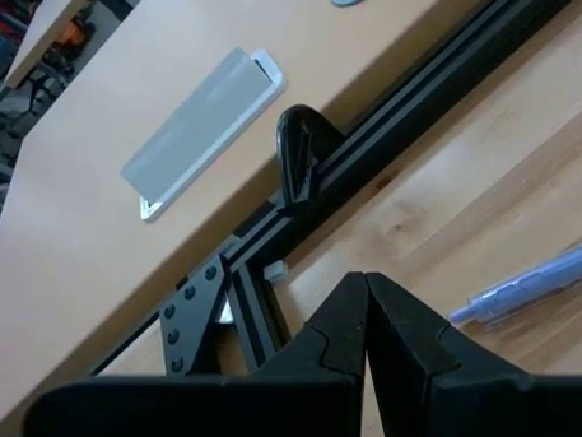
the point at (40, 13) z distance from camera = 147.4 cm
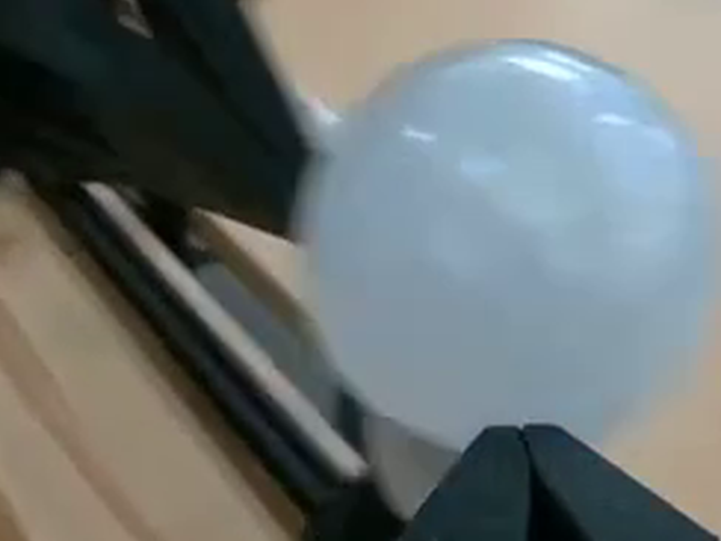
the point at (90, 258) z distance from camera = 59.2 cm
